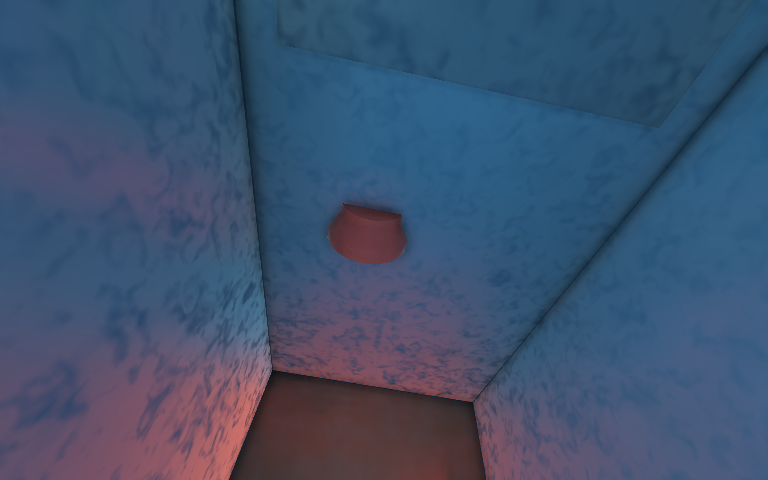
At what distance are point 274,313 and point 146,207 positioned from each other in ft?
1.499

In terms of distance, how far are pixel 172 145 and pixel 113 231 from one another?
0.319 feet

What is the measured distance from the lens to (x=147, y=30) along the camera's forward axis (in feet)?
0.744

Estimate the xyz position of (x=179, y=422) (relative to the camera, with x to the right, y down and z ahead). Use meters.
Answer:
(-0.274, 0.244, 0.382)

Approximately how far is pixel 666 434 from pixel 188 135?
2.117 feet

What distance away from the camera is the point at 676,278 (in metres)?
0.367

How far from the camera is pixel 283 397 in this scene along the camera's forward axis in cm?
77.4

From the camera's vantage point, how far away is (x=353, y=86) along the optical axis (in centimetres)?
37.2

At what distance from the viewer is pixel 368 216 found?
460mm

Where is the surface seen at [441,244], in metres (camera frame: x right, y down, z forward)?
(0.104, 0.008, 0.514)

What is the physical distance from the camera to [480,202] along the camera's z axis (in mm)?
459

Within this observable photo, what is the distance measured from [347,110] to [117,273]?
0.308 metres

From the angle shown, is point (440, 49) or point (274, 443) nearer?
point (440, 49)

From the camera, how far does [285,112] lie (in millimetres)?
397

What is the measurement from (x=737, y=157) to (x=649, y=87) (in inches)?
4.88

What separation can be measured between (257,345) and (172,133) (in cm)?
51.3

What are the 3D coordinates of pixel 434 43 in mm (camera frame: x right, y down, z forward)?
(60, -232, 337)

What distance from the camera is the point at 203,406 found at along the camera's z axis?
17.40 inches

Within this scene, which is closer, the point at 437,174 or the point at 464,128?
the point at 464,128

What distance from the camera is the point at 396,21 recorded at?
327mm

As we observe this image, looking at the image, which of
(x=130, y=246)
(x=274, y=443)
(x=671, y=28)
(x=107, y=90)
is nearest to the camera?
(x=107, y=90)

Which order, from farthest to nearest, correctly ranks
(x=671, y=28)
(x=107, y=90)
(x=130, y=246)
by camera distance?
1. (x=671, y=28)
2. (x=130, y=246)
3. (x=107, y=90)

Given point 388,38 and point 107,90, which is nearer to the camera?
point 107,90
